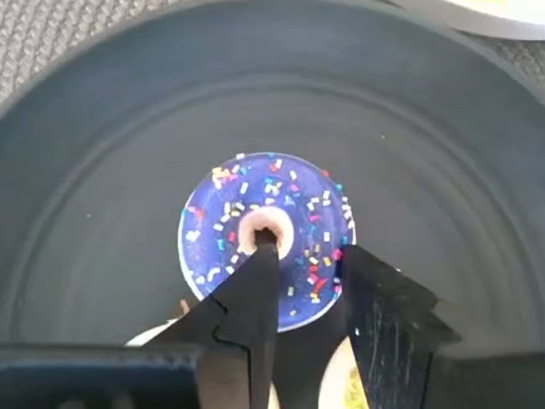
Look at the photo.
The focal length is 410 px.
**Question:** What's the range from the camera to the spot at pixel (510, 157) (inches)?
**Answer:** 4.7 in or so.

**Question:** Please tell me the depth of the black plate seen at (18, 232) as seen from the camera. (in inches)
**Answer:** I'd estimate 4.5 in.

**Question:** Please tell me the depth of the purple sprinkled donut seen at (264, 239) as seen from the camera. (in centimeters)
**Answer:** Its depth is about 11.0 cm.

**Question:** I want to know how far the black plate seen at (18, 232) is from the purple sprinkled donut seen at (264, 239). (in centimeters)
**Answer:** Best guess: 7.1 cm.

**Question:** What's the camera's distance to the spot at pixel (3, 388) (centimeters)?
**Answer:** Looks like 3.4 cm.

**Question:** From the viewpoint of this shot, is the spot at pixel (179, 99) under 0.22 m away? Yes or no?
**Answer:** Yes.

